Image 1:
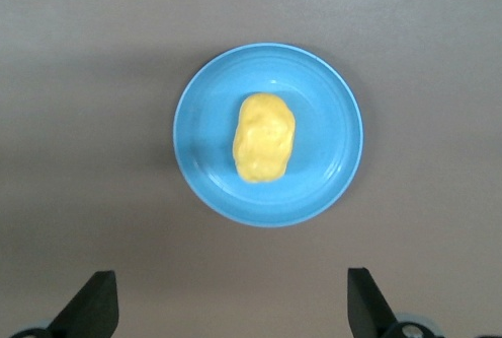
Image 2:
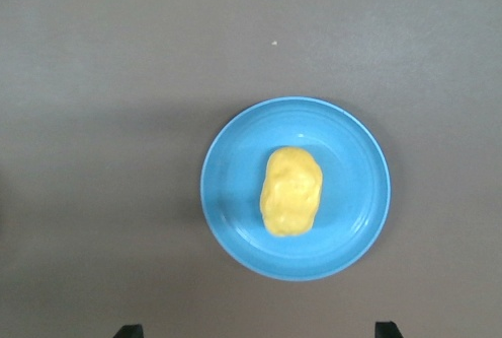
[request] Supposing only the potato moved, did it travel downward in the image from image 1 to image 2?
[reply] Yes.
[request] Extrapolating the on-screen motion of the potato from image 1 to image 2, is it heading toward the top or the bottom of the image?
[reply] The bottom.
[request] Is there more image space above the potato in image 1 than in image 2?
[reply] No.
